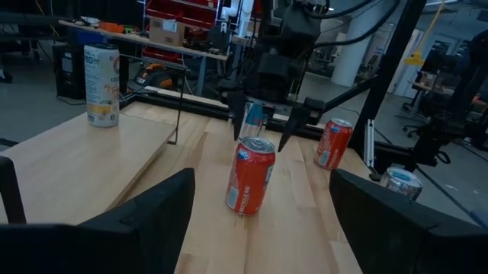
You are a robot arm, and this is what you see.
[request] Scanning the photo from its left edge to its right, does the centre come before or after the red can near (338, 130)? Return JSON.
[reply] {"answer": "before"}
[request] Does nudging the red can near (338, 130) on its right side, as the camera sees it, move it closer or farther, relative to the white can near (102, 55)? Return JSON.
[reply] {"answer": "closer"}
[request] Would the white can near (102, 55) get closer to the centre if the camera's view shifted left? Return JSON.
[reply] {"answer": "yes"}
